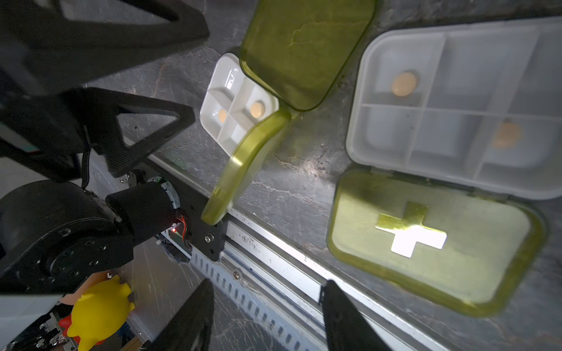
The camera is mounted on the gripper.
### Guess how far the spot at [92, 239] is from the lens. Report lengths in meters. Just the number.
0.17

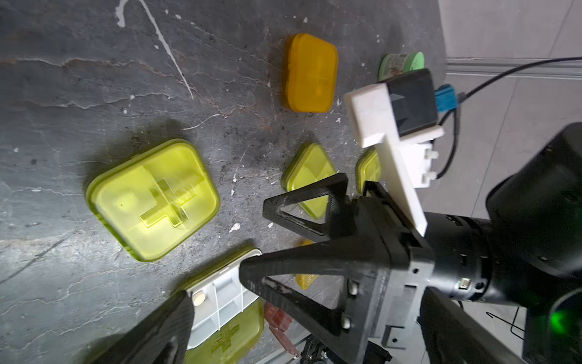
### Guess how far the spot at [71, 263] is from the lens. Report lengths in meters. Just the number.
0.16

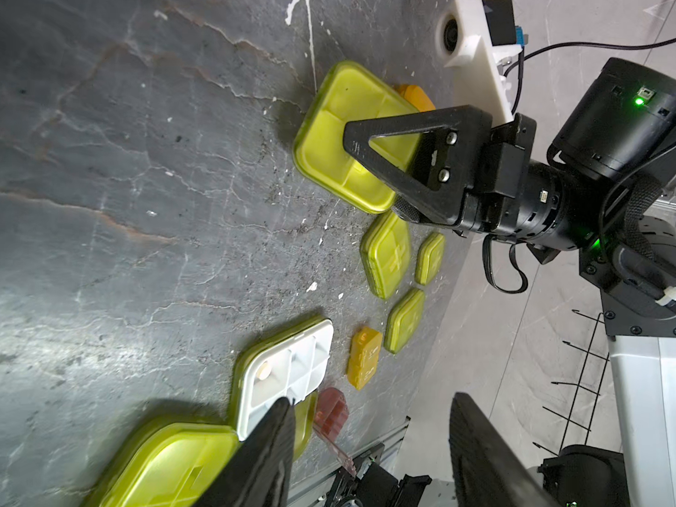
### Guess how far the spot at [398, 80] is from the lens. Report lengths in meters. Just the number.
0.27

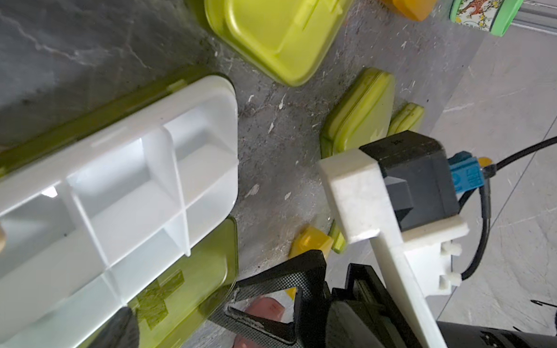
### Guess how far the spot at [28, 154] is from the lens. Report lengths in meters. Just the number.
0.07

